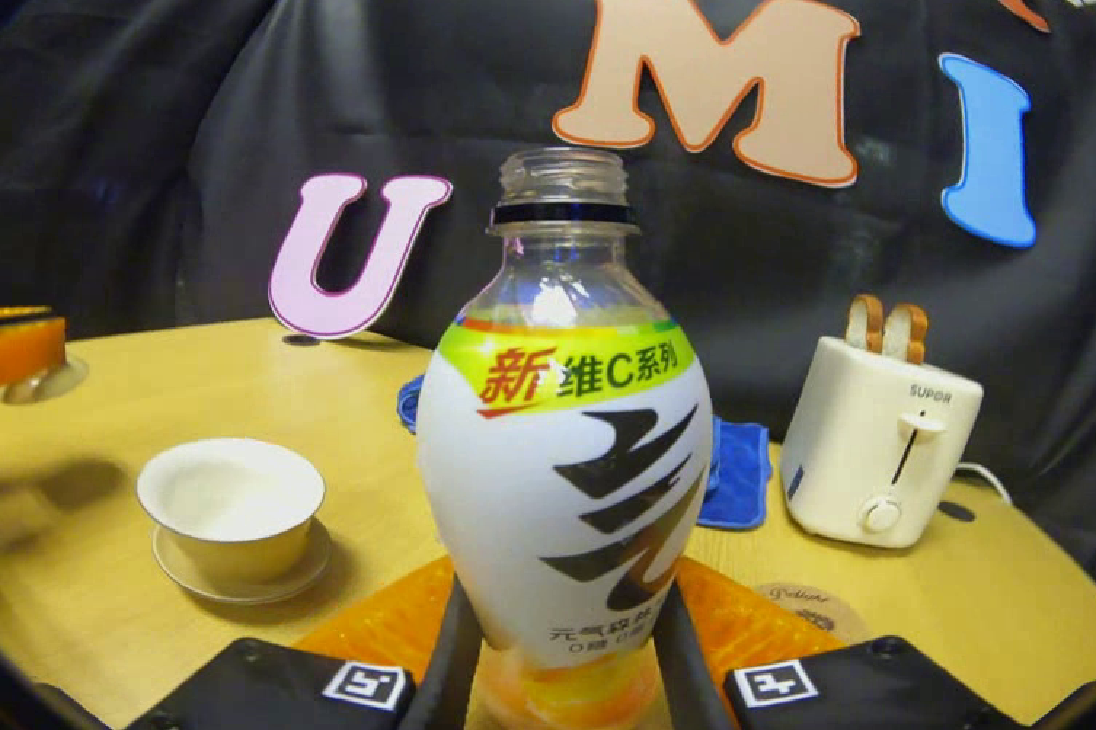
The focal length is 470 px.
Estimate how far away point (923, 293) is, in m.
0.49
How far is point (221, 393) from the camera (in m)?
0.40
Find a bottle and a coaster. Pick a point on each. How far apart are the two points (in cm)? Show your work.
Bottle: pixel (566, 403), depth ≈ 7.6 cm
Coaster: pixel (224, 592), depth ≈ 14.3 cm
Offset across the image ≈ 19.8 cm
Depth offset = 14.3 - 7.6 = 6.7 cm
Distance = √(offset across the image² + depth offset²) = √(19.8² + 6.7²) = 20.9 cm
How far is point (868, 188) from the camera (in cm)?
47.9
